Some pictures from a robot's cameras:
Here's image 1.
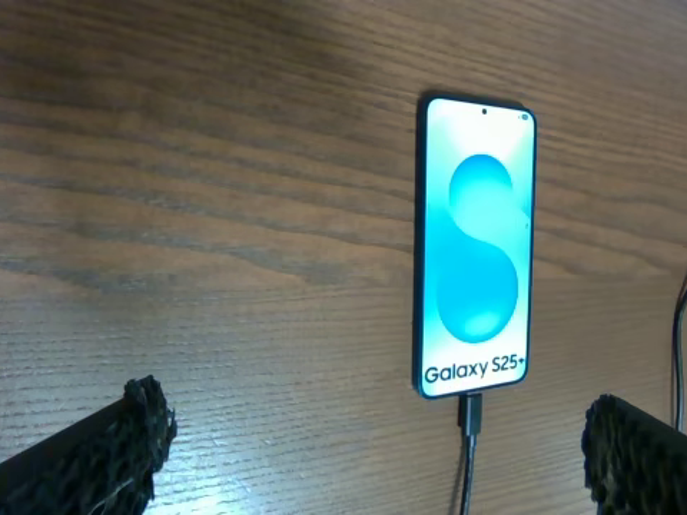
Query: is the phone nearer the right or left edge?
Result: right
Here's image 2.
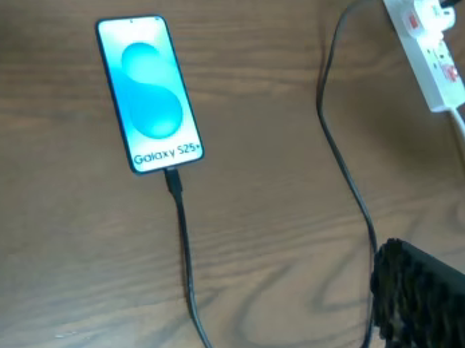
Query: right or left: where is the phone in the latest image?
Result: left
